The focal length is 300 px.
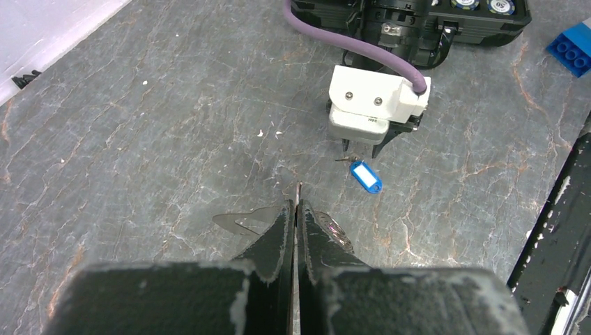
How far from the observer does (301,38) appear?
474mm

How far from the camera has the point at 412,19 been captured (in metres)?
0.245

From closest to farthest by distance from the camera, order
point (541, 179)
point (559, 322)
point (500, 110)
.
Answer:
point (559, 322)
point (541, 179)
point (500, 110)

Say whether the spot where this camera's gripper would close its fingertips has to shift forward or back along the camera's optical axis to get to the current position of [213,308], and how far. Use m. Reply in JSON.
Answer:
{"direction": "back", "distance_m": 0.118}

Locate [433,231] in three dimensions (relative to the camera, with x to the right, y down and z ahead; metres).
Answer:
(0.162, 0.076, 0.363)

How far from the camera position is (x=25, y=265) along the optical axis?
1.195 feet

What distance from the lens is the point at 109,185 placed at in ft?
1.305

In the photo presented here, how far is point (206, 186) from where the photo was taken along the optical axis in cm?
39.3

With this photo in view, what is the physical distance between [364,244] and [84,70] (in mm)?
492

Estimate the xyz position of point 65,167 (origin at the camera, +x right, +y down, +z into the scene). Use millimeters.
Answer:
(-321, -1, 409)

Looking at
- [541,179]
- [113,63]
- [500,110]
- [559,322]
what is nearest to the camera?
[559,322]

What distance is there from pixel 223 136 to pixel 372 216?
226mm

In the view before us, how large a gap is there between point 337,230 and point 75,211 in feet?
1.107

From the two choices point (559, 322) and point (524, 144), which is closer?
point (559, 322)

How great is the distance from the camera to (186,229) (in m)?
0.374

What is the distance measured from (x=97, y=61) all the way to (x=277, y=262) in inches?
21.27

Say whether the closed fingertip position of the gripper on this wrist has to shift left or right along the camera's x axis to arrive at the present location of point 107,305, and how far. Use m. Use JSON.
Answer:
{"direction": "left", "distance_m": 0.018}

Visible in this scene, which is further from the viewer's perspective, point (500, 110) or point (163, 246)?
point (500, 110)

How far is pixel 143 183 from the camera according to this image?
1.301 ft

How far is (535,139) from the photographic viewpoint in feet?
1.315

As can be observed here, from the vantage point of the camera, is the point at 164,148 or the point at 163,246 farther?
the point at 164,148

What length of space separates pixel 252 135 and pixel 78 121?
0.258m

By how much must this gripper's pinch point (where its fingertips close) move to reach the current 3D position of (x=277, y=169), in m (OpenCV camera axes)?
(-0.028, -0.017, 0.248)

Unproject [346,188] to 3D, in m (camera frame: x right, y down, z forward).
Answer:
(0.058, 0.025, 0.386)

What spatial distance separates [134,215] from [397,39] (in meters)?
0.362

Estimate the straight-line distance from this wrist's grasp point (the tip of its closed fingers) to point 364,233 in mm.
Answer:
237

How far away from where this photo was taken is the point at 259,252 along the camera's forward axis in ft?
0.282
